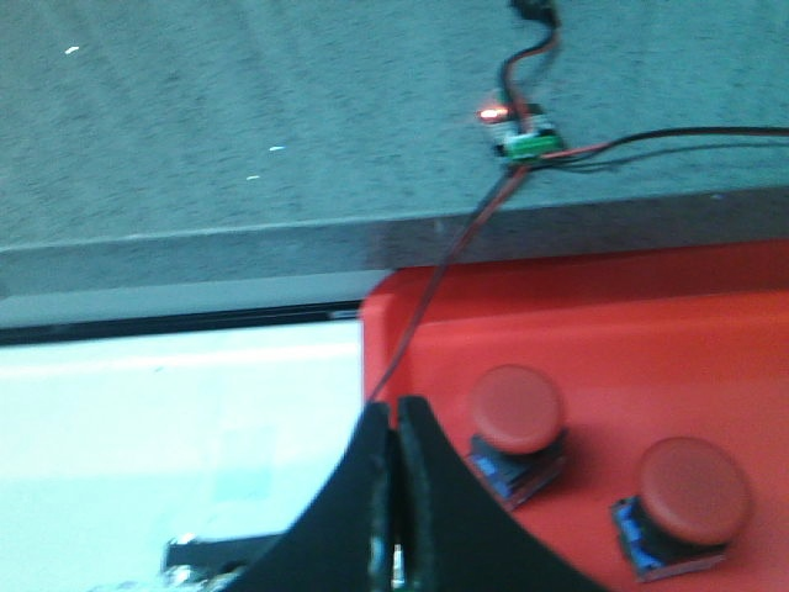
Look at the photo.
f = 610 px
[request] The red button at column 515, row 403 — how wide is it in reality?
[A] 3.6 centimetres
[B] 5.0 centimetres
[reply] [A] 3.6 centimetres
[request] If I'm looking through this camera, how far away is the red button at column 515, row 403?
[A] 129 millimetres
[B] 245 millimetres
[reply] [B] 245 millimetres
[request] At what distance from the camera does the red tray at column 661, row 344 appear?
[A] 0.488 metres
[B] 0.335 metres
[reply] [B] 0.335 metres
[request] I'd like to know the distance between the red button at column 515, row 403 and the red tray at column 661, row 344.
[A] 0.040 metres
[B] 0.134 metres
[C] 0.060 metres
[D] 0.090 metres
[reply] [B] 0.134 metres
